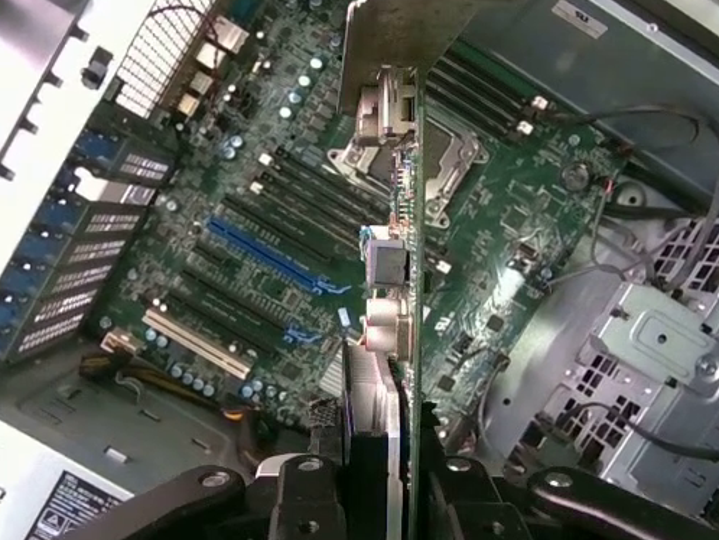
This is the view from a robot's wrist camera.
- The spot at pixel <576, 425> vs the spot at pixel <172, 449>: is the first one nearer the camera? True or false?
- False
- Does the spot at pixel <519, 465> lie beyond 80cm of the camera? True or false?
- False
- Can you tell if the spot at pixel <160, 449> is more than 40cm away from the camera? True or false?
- False
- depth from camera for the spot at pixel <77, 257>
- 32.8cm
